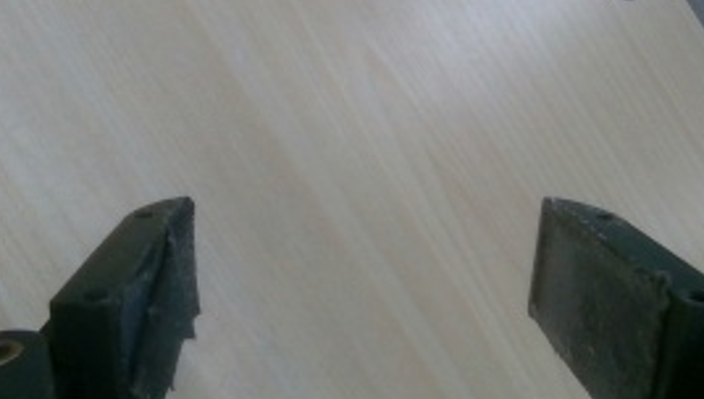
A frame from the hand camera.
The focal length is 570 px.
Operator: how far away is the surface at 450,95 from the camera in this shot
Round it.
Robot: 27 centimetres.
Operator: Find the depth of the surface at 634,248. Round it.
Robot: 8 centimetres.
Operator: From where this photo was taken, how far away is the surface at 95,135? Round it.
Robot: 17 centimetres.
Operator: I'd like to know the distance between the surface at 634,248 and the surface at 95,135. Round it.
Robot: 15 centimetres.
